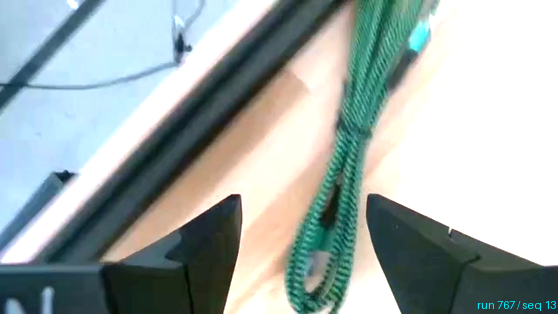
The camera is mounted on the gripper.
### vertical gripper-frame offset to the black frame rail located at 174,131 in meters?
0.025 up

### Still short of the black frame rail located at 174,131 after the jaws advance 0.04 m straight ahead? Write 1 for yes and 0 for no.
0

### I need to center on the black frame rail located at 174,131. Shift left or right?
left

